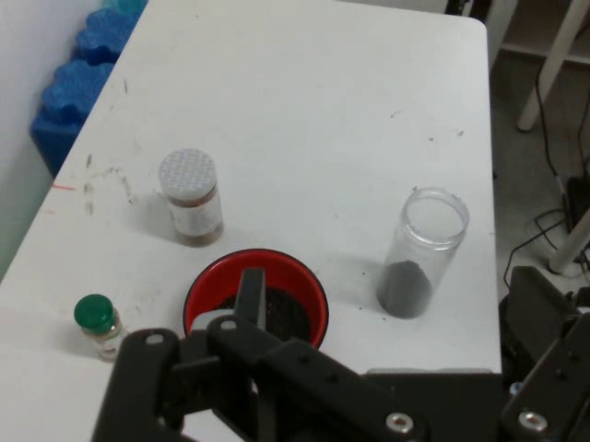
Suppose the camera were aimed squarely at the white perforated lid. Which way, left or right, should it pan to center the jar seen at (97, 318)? Left
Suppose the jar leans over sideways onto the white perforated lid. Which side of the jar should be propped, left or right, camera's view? Right
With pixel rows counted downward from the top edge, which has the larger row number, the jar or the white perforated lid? The jar
